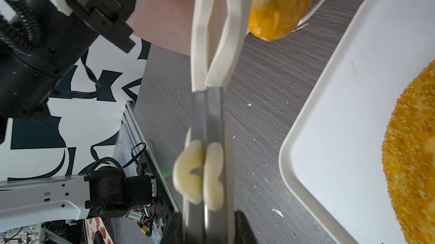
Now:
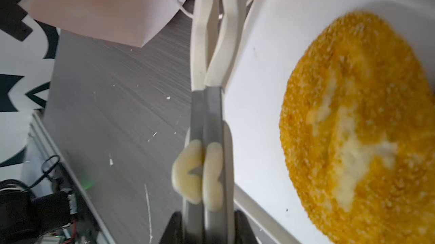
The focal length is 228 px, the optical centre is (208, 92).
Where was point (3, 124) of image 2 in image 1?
[105, 111]
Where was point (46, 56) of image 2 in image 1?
[140, 56]
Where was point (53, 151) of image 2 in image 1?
[140, 139]
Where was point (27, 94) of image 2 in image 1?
[123, 88]
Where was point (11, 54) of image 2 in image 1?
[115, 57]
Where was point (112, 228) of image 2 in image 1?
hidden
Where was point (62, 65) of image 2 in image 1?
[152, 66]
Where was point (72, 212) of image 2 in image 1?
[153, 195]
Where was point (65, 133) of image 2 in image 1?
[152, 125]
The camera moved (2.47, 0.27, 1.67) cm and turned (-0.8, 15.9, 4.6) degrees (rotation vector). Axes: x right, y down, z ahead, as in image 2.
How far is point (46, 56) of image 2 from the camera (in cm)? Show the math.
Same point in image 1: (140, 56)
Lens distortion: small
With the camera's turn undone = (140, 56) rotated by (0.8, -15.9, -4.6) degrees = (59, 57)
Shift in x = 59 - 46 = 13 px
Pixels from centre = 59 - 208 = -149 px
Depth = (focal length · move right - pixels from centre · move ahead) / shift = (228 · 2.47 - (-149) · 1.67) / 13 = (563.16 - (-248.83)) / 13 = 811.99 / 13 = 62.5 cm
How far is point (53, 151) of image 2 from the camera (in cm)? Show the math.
Same point in image 1: (140, 139)
Lens distortion: small, but non-square pixels can throw off triangulation
Depth by eye ≈ 55.2 cm
